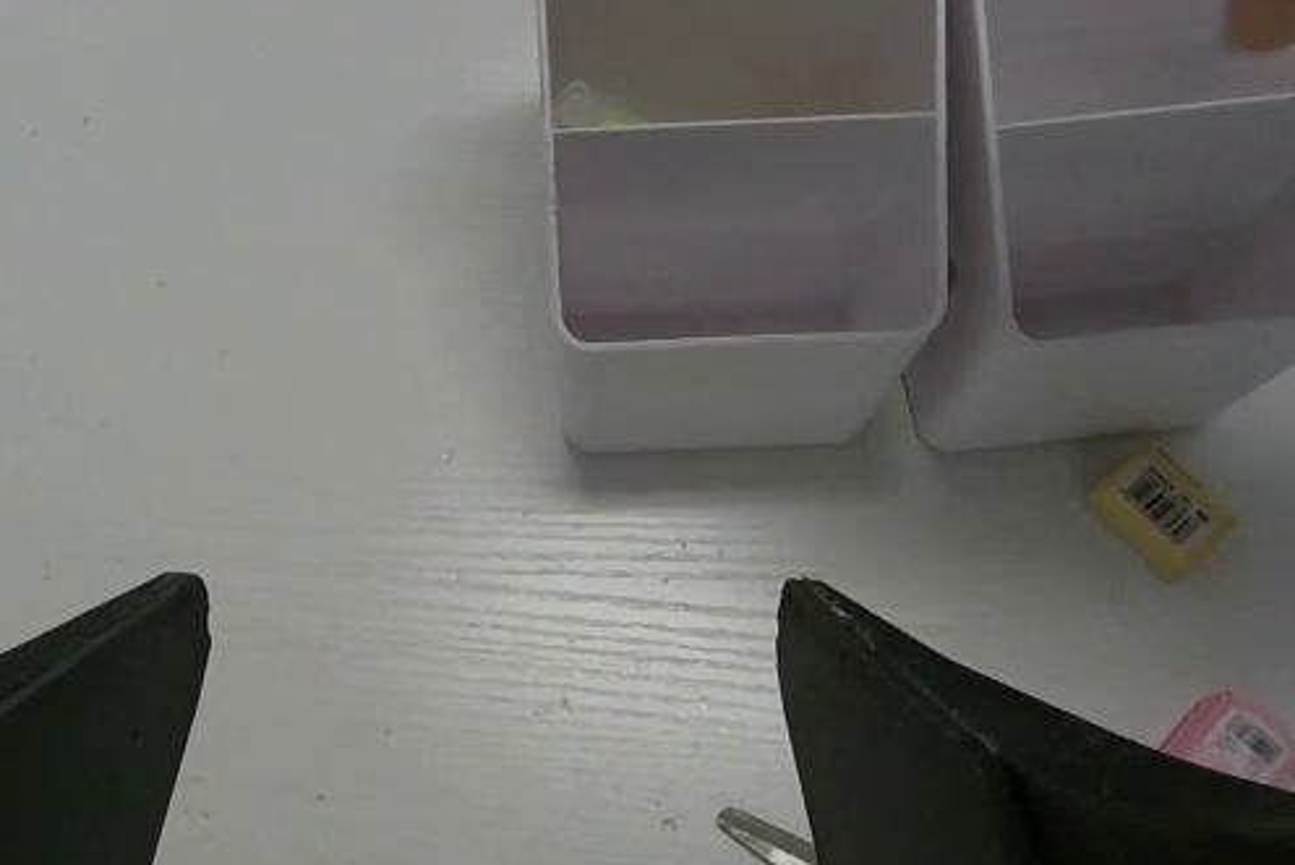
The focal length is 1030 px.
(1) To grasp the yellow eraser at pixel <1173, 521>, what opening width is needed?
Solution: 3.3 centimetres.
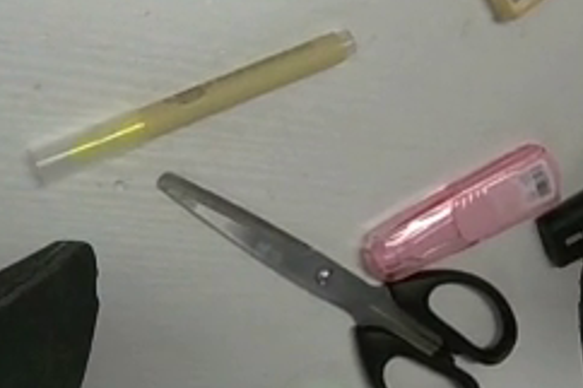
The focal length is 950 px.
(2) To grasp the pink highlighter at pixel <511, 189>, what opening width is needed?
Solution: 2.5 centimetres.
